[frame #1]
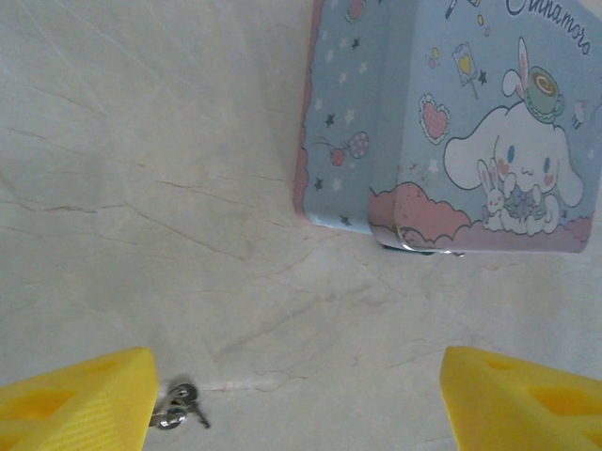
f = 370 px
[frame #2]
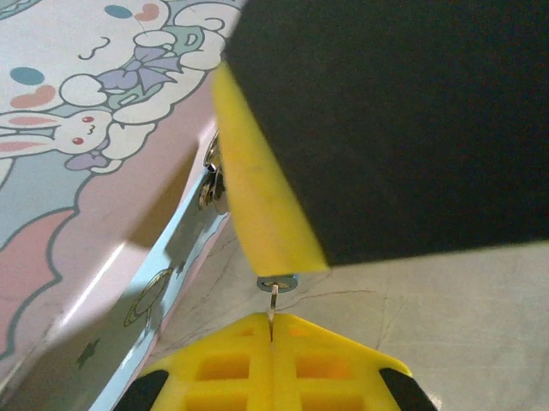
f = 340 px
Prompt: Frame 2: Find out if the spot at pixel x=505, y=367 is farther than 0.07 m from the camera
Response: Yep.

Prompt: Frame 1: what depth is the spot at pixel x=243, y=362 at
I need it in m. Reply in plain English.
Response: About 0.191 m.

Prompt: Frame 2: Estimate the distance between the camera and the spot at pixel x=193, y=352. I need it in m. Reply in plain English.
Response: I'd estimate 0.071 m.

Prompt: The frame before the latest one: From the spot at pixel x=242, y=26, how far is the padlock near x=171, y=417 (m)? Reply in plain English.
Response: Around 0.186 m.

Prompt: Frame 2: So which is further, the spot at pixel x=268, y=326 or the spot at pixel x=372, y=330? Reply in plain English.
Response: the spot at pixel x=372, y=330

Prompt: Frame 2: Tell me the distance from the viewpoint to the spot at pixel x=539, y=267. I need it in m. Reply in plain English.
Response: About 0.157 m.

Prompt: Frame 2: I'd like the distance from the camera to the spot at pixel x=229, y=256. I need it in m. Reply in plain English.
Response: It's roughly 0.141 m from the lens.

